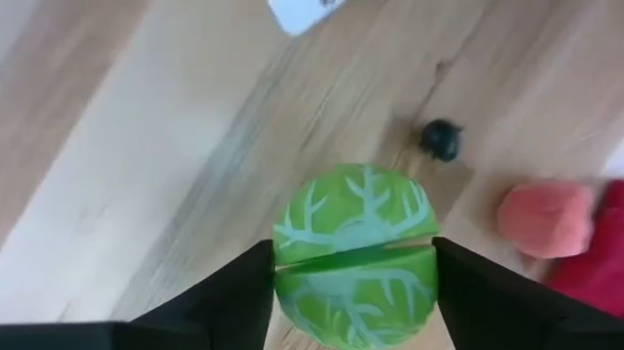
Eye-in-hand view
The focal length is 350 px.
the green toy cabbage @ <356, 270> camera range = 87mm
